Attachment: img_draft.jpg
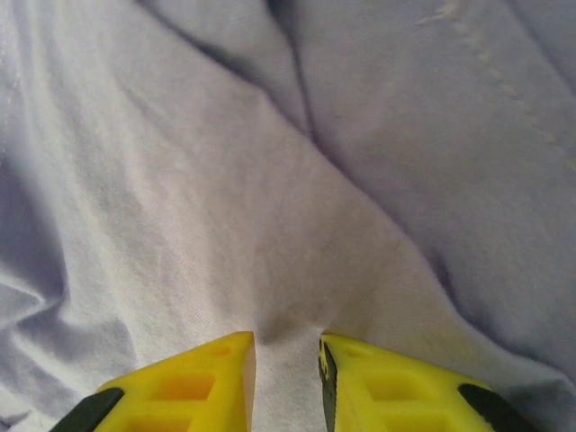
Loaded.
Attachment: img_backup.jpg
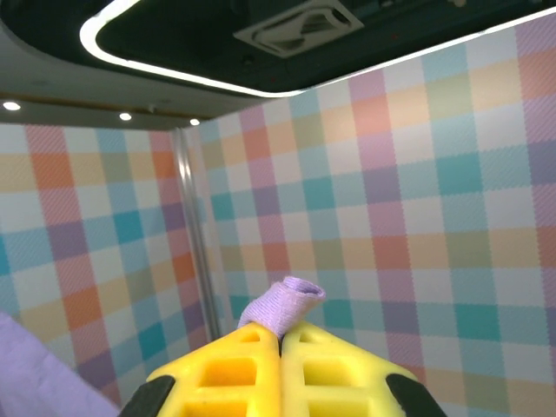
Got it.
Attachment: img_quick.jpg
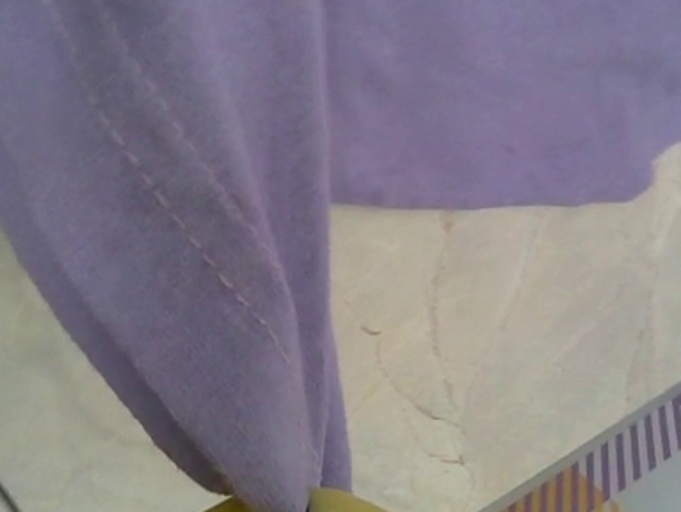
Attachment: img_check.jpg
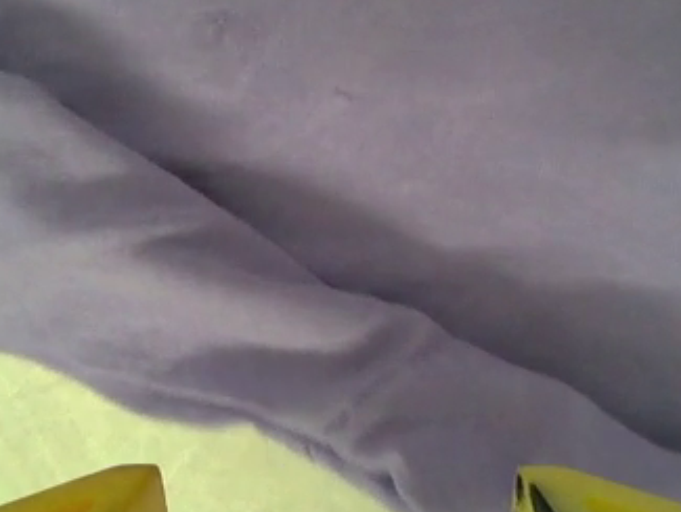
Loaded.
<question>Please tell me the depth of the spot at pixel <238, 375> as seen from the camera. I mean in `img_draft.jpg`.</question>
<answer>Along the camera's viewing axis, the spot at pixel <238, 375> is 6.9 cm out.</answer>
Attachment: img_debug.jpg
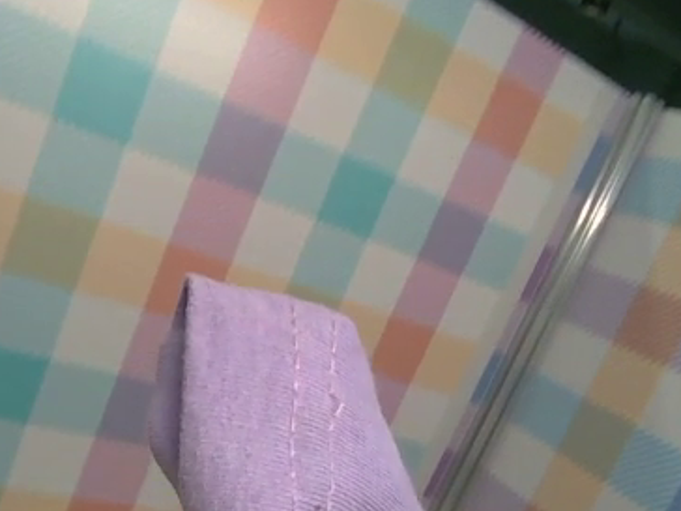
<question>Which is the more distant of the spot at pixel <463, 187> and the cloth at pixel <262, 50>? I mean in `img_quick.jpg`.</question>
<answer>Of the spot at pixel <463, 187> and the cloth at pixel <262, 50>, the camera is farther from the spot at pixel <463, 187>.</answer>
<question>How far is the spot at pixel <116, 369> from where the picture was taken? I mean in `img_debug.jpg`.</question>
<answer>Relative to the camera, the spot at pixel <116, 369> sits at a depth of 87.1 cm.</answer>
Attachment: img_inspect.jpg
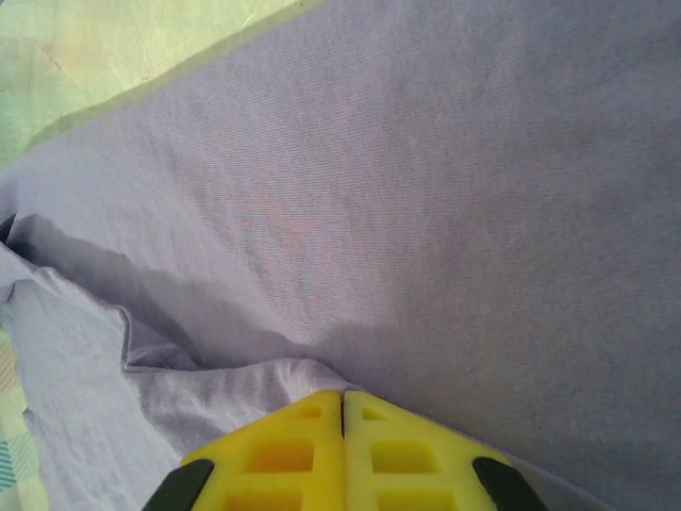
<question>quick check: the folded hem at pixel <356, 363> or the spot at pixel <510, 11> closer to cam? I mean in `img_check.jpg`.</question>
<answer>From the camera's viewpoint, the closer of the folded hem at pixel <356, 363> and the spot at pixel <510, 11> is the spot at pixel <510, 11>.</answer>
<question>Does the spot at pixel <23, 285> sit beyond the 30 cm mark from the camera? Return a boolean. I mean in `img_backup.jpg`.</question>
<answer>True</answer>
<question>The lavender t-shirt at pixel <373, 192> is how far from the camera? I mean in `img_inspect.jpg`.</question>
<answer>In camera coordinates, the lavender t-shirt at pixel <373, 192> has a depth of 9.7 cm.</answer>
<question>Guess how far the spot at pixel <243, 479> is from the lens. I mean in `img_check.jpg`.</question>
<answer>The z-distance from the camera to the spot at pixel <243, 479> is 17.6 cm.</answer>
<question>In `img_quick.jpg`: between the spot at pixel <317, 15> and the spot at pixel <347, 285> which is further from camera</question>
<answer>Of the spot at pixel <317, 15> and the spot at pixel <347, 285>, the one with the larger depth is the spot at pixel <347, 285>.</answer>
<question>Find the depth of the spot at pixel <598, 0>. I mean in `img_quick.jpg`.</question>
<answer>The spot at pixel <598, 0> appears at a camera distance of 24.7 cm.</answer>
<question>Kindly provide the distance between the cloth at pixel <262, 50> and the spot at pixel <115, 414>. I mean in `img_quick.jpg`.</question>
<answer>Measured in 3D, the distance from the cloth at pixel <262, 50> to the spot at pixel <115, 414> is 12.2 cm.</answer>
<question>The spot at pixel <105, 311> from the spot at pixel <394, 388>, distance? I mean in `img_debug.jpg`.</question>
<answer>The real-world distance between the spot at pixel <105, 311> and the spot at pixel <394, 388> is approximately 45.8 cm.</answer>
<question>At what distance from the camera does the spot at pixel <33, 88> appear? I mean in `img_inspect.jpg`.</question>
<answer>From where the picture was taken, the spot at pixel <33, 88> is about 25.5 cm away.</answer>
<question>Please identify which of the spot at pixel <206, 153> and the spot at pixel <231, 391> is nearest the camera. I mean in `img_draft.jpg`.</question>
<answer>Of the two, the spot at pixel <206, 153> and the spot at pixel <231, 391>, the one nearest the camera is the spot at pixel <231, 391>.</answer>
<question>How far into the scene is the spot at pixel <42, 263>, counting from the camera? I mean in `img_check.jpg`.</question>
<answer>Along the camera's viewing axis, the spot at pixel <42, 263> is 15.3 cm out.</answer>
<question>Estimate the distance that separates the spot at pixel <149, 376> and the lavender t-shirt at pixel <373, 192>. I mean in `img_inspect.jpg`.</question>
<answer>Measured point to point, the spot at pixel <149, 376> and the lavender t-shirt at pixel <373, 192> are 10.0 cm apart.</answer>
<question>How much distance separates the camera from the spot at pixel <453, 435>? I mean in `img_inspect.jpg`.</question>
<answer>Measured from the camera, the spot at pixel <453, 435> is 7.1 cm away.</answer>
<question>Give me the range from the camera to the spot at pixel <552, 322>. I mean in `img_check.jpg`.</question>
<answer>The range from the camera to the spot at pixel <552, 322> is 14.5 cm.</answer>
